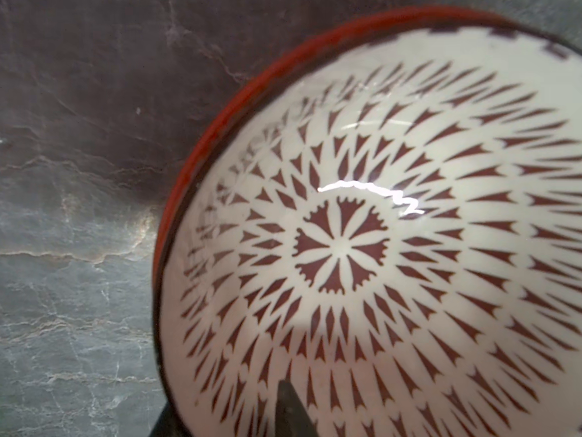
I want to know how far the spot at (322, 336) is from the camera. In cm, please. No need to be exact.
12

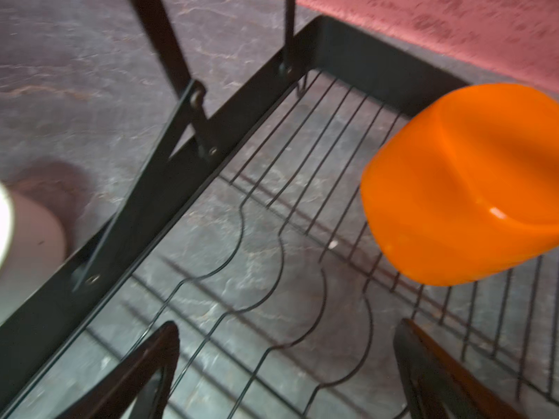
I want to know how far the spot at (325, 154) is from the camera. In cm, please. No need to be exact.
23

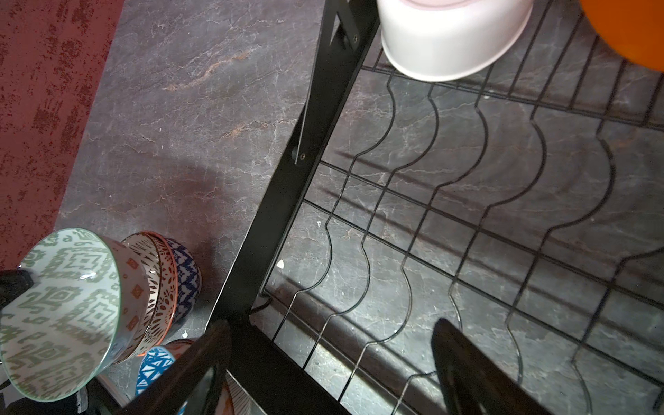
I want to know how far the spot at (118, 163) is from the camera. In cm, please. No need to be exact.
40

